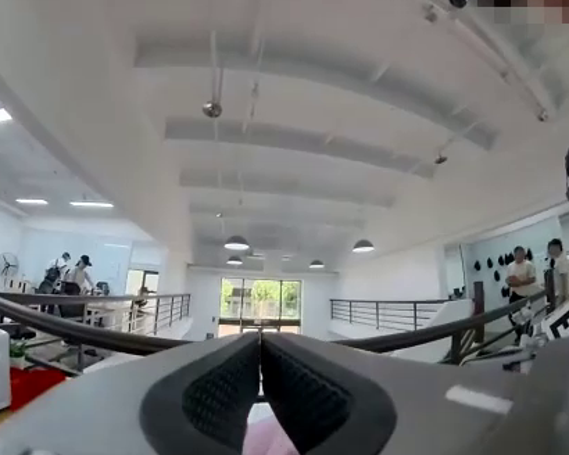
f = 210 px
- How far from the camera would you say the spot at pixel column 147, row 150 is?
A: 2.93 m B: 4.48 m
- A
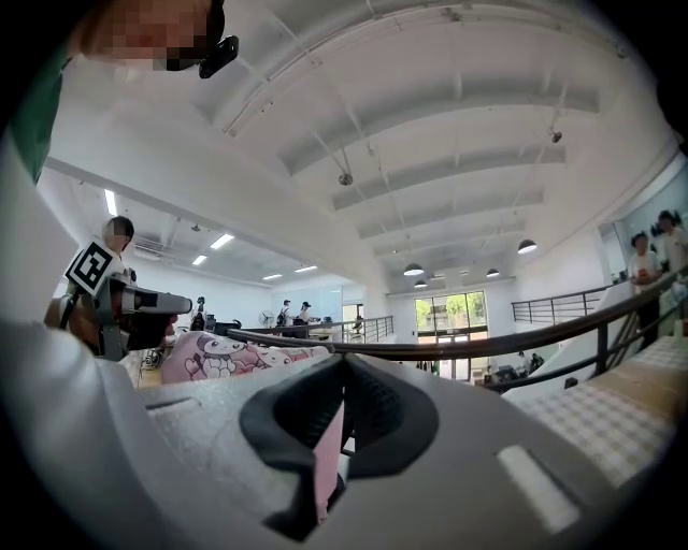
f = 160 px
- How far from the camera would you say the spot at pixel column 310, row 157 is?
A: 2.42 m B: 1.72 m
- A
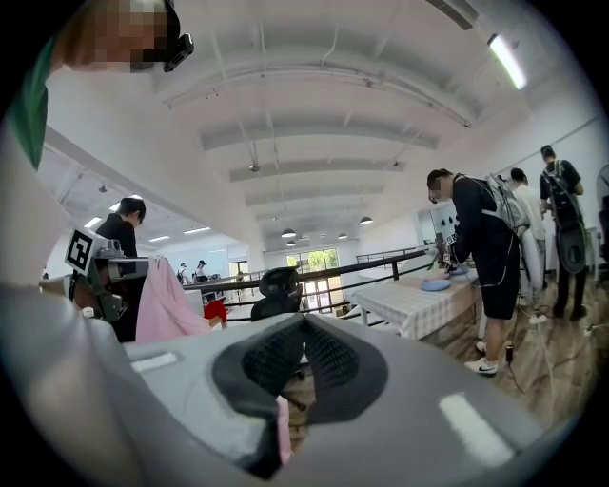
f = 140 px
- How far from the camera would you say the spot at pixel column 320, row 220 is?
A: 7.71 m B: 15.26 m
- A
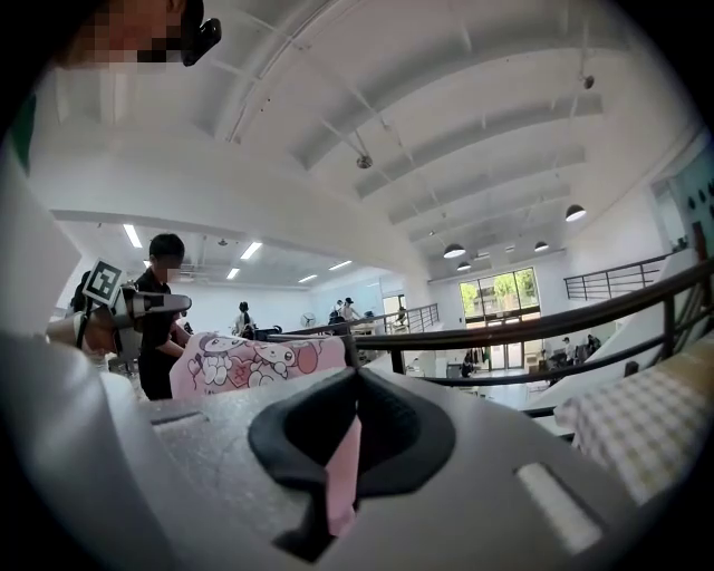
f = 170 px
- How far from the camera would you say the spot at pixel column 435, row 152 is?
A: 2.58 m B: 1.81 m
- A
